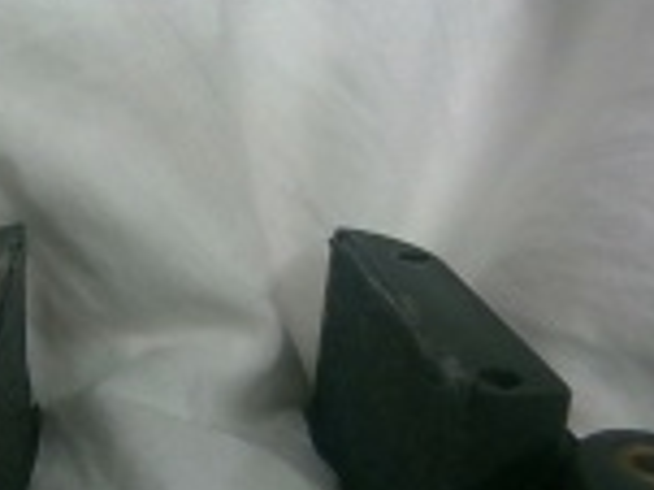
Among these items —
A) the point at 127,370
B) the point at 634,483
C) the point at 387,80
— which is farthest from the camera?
the point at 387,80

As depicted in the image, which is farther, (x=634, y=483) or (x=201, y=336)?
(x=201, y=336)

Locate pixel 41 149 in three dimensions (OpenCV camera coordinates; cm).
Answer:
(-3.1, -1.1, 9.9)

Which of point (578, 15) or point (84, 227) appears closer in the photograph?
point (84, 227)

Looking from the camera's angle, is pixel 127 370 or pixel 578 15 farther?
pixel 578 15

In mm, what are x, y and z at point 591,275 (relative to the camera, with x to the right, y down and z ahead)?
(28, 4, 114)

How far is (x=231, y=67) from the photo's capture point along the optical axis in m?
0.119

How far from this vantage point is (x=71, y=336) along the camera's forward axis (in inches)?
3.86

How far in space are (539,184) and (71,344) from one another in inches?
2.48

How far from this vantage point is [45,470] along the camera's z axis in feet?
0.298

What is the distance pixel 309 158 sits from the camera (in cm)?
11.9

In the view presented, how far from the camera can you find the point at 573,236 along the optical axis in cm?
11.9

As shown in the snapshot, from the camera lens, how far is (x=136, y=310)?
0.100 meters

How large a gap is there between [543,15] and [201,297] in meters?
0.078

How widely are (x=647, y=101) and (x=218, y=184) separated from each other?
0.060 meters

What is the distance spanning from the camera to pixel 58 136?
10.1 centimetres

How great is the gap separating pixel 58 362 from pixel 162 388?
12 mm

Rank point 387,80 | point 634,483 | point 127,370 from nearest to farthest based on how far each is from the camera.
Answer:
point 634,483, point 127,370, point 387,80

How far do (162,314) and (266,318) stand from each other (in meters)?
0.011

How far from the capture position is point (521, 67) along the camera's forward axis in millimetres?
145

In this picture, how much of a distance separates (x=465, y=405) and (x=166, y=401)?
0.035 meters

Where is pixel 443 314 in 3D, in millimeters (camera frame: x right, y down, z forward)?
(9, 6, 84)

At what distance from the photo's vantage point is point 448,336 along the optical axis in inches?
3.17
